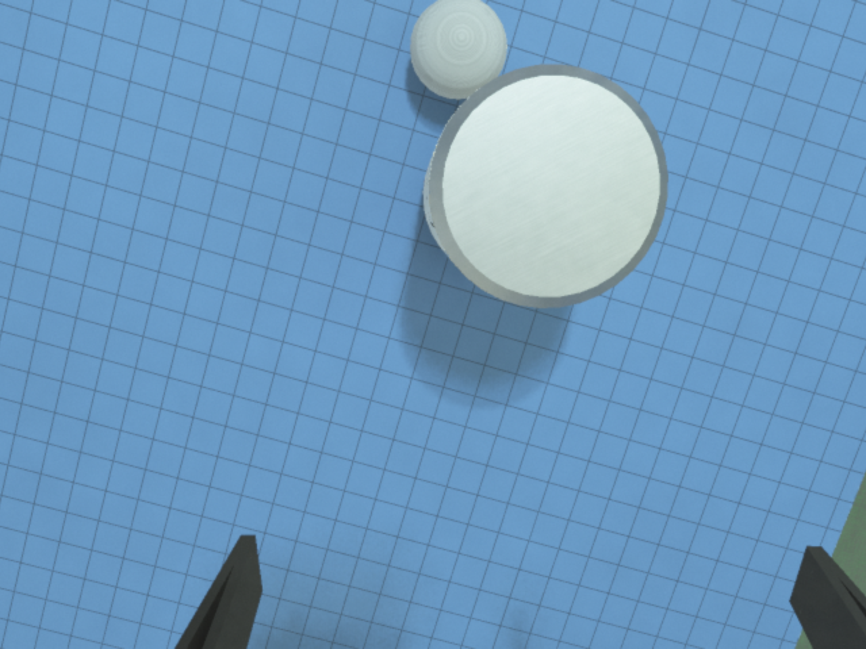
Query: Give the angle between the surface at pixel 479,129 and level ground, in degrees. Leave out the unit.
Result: 0
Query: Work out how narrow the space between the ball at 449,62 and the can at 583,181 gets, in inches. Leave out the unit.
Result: 0.3
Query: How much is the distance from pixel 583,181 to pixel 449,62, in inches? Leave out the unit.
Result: 3.7
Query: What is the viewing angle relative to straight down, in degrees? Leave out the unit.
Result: 9
